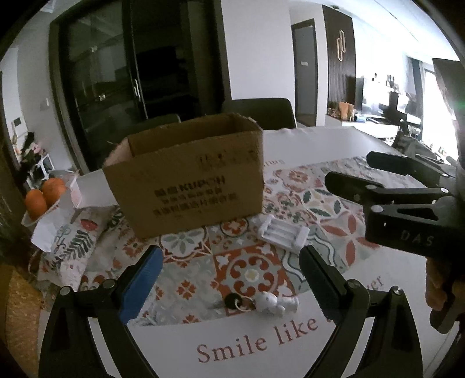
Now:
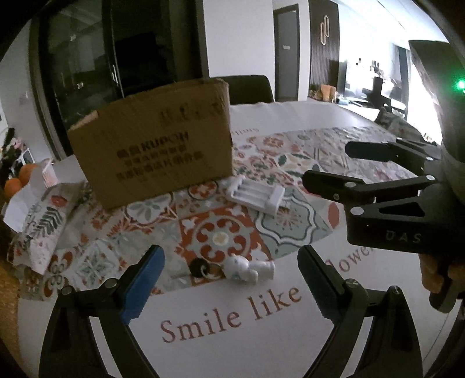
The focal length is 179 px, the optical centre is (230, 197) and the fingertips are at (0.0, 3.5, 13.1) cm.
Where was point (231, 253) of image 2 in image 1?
[262, 290]
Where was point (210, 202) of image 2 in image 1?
[241, 240]
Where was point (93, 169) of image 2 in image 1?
[130, 203]
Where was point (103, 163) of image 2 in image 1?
[140, 200]
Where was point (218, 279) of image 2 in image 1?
[249, 311]
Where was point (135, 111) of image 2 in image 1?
[175, 156]
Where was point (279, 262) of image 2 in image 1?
[301, 296]
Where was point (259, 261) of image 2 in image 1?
[285, 297]
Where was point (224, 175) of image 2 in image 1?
[254, 213]
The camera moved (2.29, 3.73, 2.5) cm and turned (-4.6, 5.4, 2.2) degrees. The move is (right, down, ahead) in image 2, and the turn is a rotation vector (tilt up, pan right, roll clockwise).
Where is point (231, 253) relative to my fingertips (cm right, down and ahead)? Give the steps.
Same point in image 1: (262, 290)
Lens distortion: too large to triangulate
Estimated depth ~ 19.6 cm
Right of the camera ~ 0.1 cm
Down from the camera ~ 6.3 cm
From the fingertips = (right, down, depth) - fingertips = (0.1, 6.3, 19.6) - (0.0, 3.5, 13.1) = (0.1, 2.8, 6.5) cm
Is that point where the fingertips would close? no
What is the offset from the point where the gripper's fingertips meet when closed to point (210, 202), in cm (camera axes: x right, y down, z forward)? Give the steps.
Same point in image 1: (241, 240)
Lens distortion: small
Without the rotation = (241, 240) rotated by (4.6, -5.4, -2.2) degrees = (225, 225)
Disparity in y = 225 - 202 = 23 px
Pixels from centre = 225 - 197 = 28 px
Depth = (focal length * move down - pixels from centre * move ahead) / disparity = (179 * 3.73 - 28 * 2.5) / 23 = (667.67 - 70) / 23 = 597.67 / 23 = 26.0 cm
Right of the camera = (x - centre x) * depth / focal length = (210 - 230) * 26.0 / 179 = -2.9 cm
Down from the camera = (y - centre y) * depth / focal length = (202 - 197) * 26.0 / 179 = 0.7 cm
From the fingertips = (right, down, depth) - fingertips = (-2.9, 0.7, 26.0) - (0.0, 3.5, 13.1) = (-2.9, -2.8, 12.9) cm
Is that point where the fingertips would close? no
